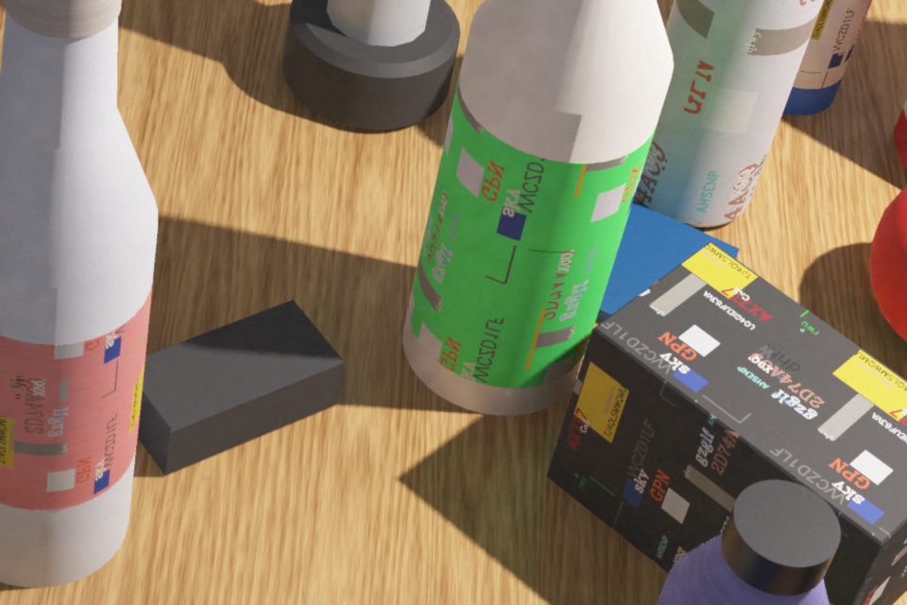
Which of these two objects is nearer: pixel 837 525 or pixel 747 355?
pixel 837 525

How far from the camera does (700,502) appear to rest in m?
0.707

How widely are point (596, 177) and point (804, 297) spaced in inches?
7.09

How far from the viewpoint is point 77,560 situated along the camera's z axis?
68.6cm

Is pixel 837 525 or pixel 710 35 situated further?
pixel 710 35

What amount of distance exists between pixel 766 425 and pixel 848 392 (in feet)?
0.115

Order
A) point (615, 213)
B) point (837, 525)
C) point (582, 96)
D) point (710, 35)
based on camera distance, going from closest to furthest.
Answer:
1. point (837, 525)
2. point (582, 96)
3. point (615, 213)
4. point (710, 35)

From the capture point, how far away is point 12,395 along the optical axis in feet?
2.048

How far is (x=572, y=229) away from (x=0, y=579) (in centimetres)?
21.7

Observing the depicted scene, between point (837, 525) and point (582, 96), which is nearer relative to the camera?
point (837, 525)

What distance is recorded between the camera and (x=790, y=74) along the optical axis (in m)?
0.813

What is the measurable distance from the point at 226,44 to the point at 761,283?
0.275m

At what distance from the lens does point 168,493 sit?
0.725 metres

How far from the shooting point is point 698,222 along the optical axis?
2.808 feet

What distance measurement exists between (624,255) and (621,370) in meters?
0.138

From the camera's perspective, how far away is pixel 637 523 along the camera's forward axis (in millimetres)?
735

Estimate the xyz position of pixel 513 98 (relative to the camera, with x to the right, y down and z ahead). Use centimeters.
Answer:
(1.9, -6.4, 67.7)

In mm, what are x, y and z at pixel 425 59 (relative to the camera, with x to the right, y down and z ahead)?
(-11, -96, 854)

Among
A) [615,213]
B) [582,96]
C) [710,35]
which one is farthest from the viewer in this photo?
[710,35]

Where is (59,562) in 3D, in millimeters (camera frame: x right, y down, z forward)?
(-125, 83, 683)

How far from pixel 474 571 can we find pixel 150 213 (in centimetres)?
18.7

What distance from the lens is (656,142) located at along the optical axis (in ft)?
2.757

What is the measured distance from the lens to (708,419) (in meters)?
0.686
